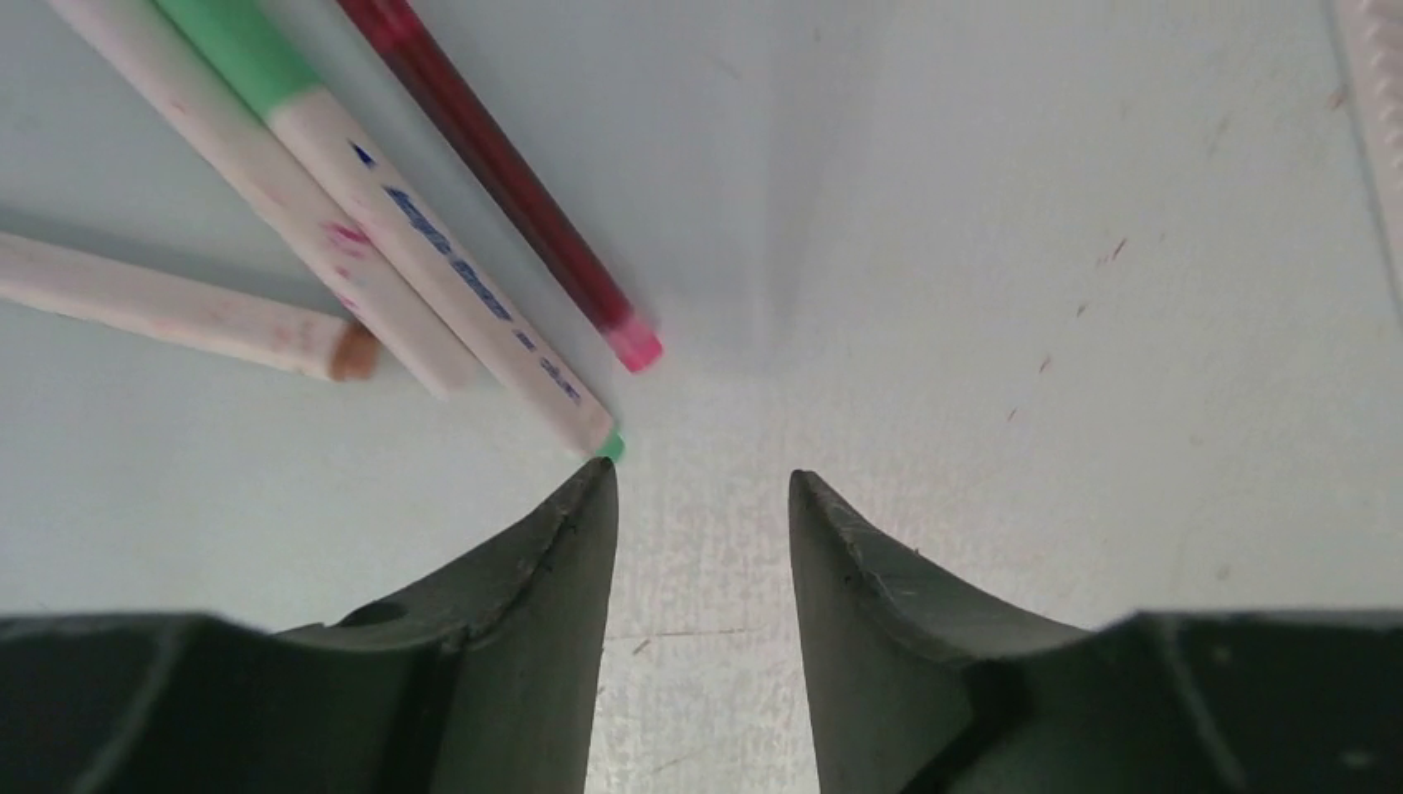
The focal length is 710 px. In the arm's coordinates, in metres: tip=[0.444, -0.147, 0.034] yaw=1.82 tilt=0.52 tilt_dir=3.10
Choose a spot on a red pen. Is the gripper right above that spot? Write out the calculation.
Red pen: at (411, 57)
Going straight down, the gripper lands at: (683, 440)
Offset right in the picture ≈ -0.048 m
Offset up in the picture ≈ 0.082 m
Picture right, in the arm's axes = (cos(yaw), sin(yaw)) = (cos(1.82), sin(1.82)) = (-0.247, 0.969)
Picture up, in the arm's axes = (-sin(yaw), cos(yaw)) = (-0.969, -0.247)
Move = offset right * picture right + offset up * picture up = -0.048 * (-0.247, 0.969) + 0.082 * (-0.969, -0.247) = (-0.068, -0.067) m
Goal = tip + move = (0.444, -0.147) + (-0.068, -0.067) = (0.376, -0.214) m
Distance to move = sqrt((-0.068)^2 + (-0.067)^2) = 0.095 m
Lined up (within 0.02 m)? 0.095 >= 0.02, so no
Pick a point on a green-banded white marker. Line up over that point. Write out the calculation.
Green-banded white marker: at (333, 149)
Going straight down, the gripper lands at: (683, 440)
Offset right in the picture ≈ -0.063 m
Offset up in the picture ≈ 0.068 m
Picture right, in the arm's axes = (cos(yaw), sin(yaw)) = (cos(1.82), sin(1.82)) = (-0.247, 0.969)
Picture up, in the arm's axes = (-sin(yaw), cos(yaw)) = (-0.969, -0.247)
Move = offset right * picture right + offset up * picture up = -0.063 * (-0.247, 0.969) + 0.068 * (-0.969, -0.247) = (-0.050, -0.078) m
Goal = tip + move = (0.444, -0.147) + (-0.050, -0.078) = (0.394, -0.225) m
Distance to move = sqrt((-0.050)^2 + (-0.078)^2) = 0.093 m
Lined up before the move (within 0.02 m)? 0.093 >= 0.02, so no
